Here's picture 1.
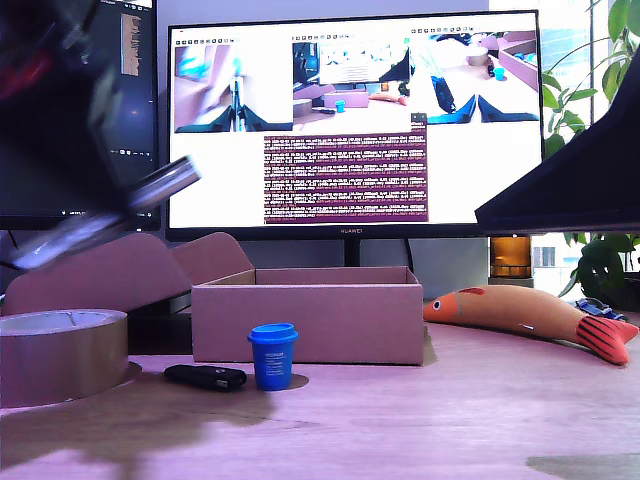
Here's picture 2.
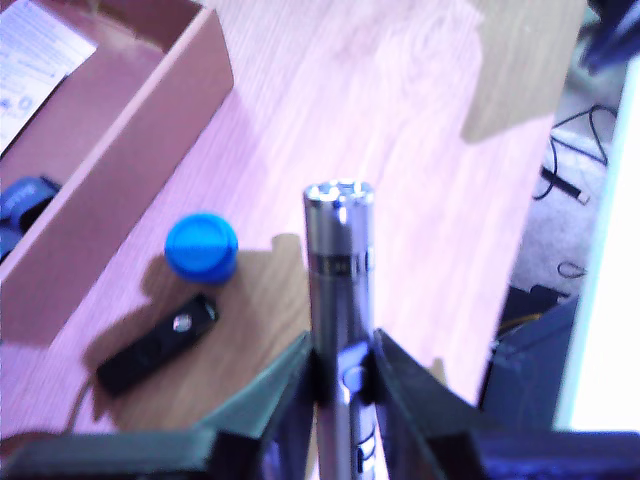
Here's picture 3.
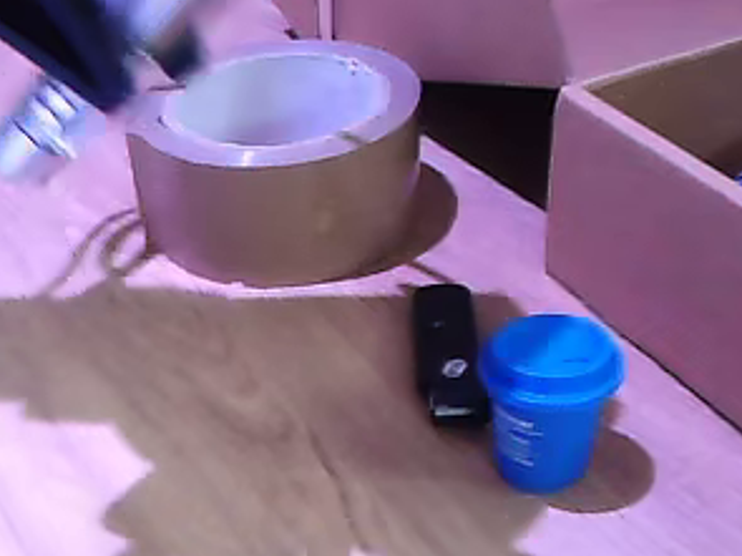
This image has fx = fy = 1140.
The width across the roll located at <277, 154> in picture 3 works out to 10.4 cm.
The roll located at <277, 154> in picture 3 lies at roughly 38.8 cm from the camera.
